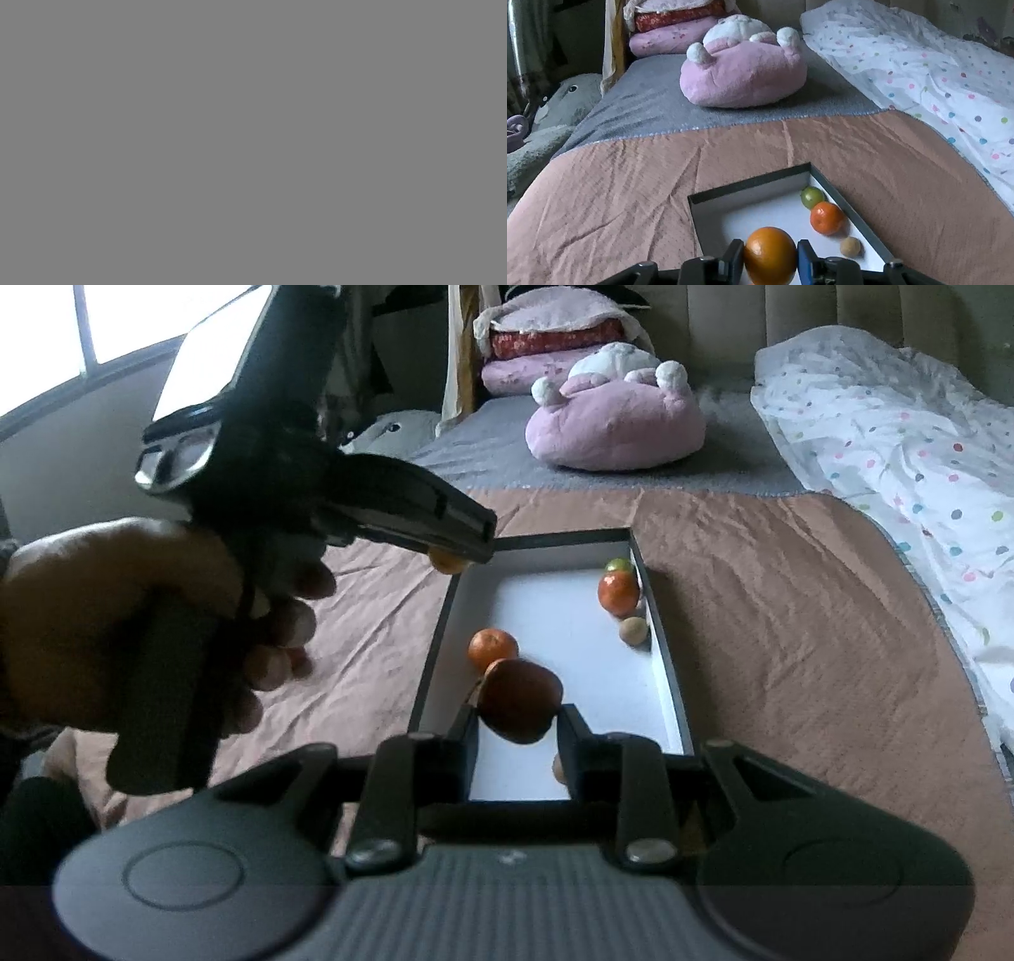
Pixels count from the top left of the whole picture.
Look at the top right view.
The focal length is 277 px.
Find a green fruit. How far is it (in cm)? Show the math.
Pixel: (812, 196)
Edge pixels: (802, 202), (821, 189)
Size in the image = sqrt((821 - 802)^2 + (202 - 189)^2) = 23 px
Actual size: about 3.0 cm
Distance from the camera = focal length * actual size / size in the image = 277 * 3.0 / 23 = 36.1 cm
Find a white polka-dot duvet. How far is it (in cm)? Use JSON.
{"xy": [956, 98], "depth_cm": 55.4}
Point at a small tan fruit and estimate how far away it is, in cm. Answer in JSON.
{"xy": [849, 246], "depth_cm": 30.8}
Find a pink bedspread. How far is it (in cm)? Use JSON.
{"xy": [624, 190], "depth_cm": 39.7}
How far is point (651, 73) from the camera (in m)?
0.877
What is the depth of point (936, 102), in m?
0.593
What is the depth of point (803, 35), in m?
1.326
